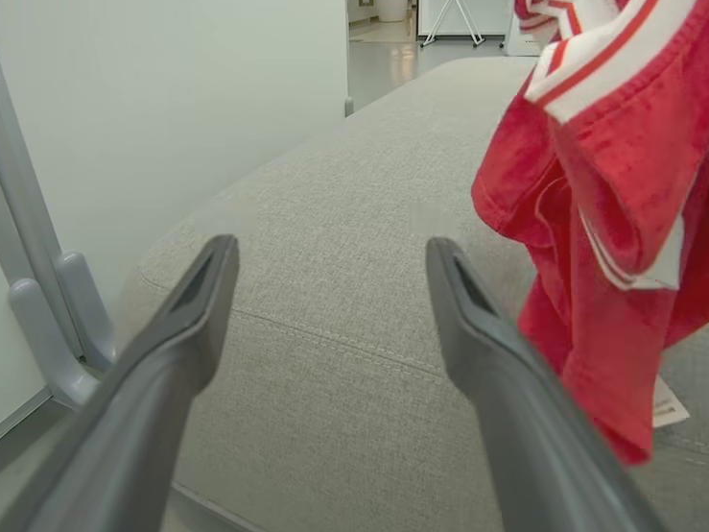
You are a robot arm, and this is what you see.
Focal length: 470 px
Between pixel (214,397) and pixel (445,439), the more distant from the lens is pixel (214,397).
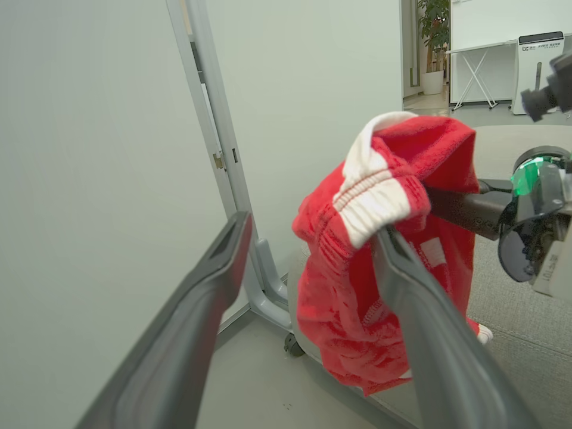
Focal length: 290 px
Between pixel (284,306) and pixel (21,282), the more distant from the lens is pixel (284,306).
